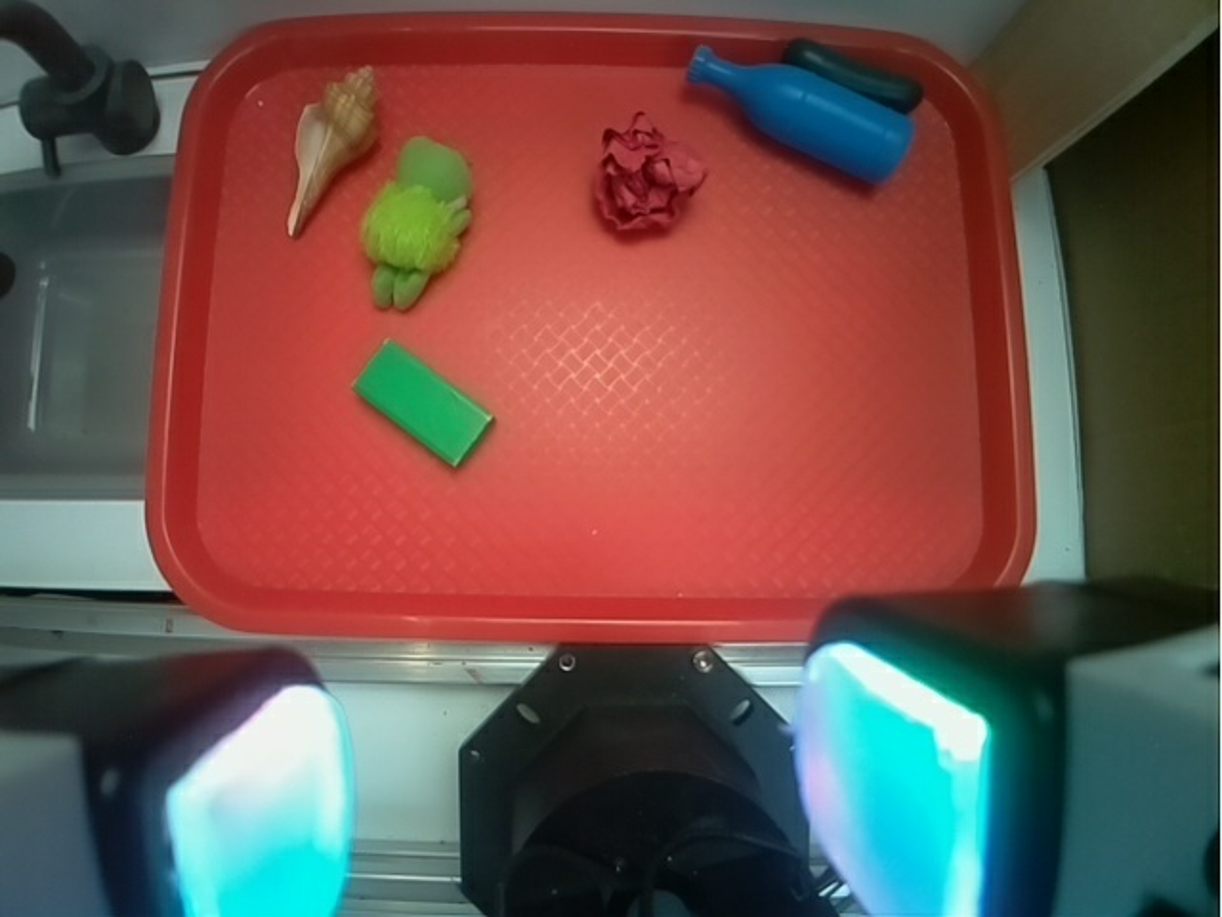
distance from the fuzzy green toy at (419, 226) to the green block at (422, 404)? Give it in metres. Close to 0.081m.
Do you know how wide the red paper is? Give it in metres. I'd estimate 0.047m.
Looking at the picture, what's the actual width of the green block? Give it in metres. Best guess: 0.029m.
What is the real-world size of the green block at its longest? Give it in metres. I'd put the green block at 0.065m.
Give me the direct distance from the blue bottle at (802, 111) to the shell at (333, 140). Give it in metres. The distance is about 0.225m.
